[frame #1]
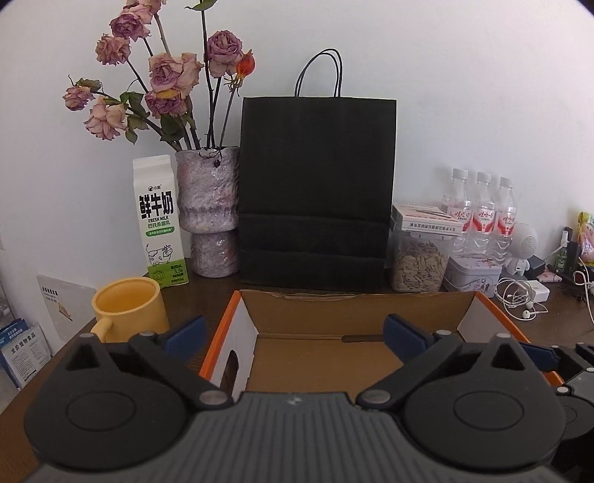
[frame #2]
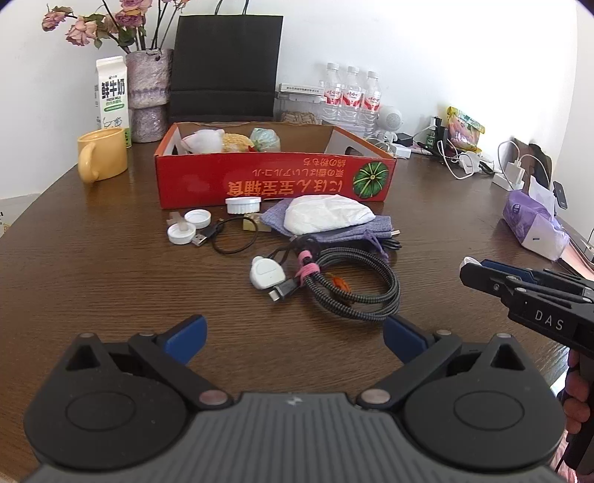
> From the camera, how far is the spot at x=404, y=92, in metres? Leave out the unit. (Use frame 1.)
0.455
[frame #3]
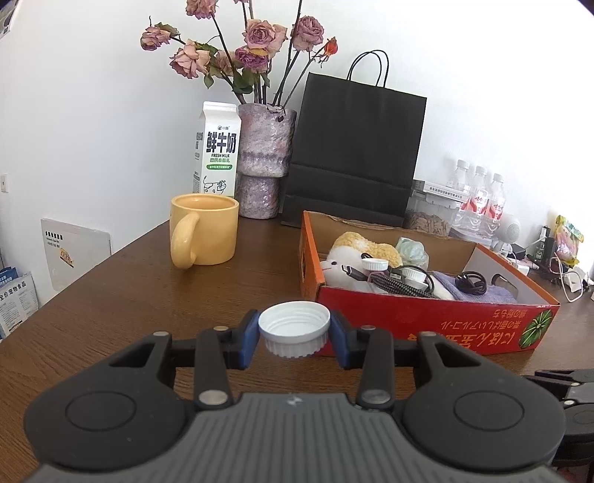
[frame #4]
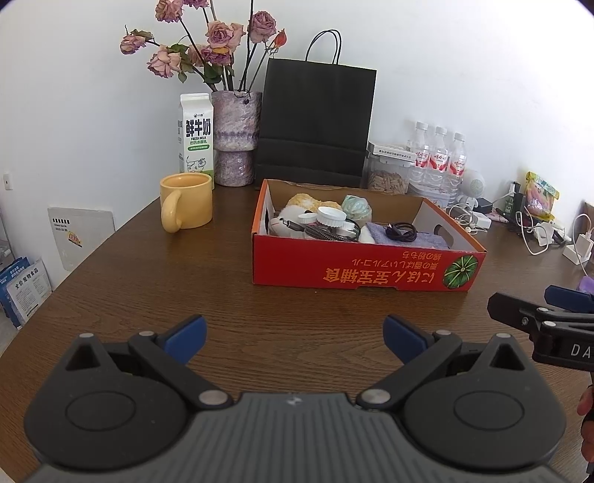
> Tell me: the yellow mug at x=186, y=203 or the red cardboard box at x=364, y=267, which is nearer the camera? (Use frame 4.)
red cardboard box
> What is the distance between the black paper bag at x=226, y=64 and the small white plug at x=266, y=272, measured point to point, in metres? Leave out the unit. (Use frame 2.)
0.555
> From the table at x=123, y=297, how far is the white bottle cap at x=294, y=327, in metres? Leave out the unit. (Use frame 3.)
0.221
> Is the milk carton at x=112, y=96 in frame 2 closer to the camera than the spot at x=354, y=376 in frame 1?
No
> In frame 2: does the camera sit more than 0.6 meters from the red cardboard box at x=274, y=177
No
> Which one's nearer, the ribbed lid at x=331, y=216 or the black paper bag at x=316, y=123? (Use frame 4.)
ribbed lid
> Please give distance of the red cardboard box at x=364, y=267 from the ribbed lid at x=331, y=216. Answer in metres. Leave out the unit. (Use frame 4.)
0.085
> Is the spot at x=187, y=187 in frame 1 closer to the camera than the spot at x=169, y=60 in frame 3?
Yes
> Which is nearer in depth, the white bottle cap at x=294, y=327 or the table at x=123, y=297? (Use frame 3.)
white bottle cap
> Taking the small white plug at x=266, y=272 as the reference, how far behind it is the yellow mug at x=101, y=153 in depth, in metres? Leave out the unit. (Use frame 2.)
0.132
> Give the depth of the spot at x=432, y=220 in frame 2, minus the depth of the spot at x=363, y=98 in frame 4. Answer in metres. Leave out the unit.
-0.161
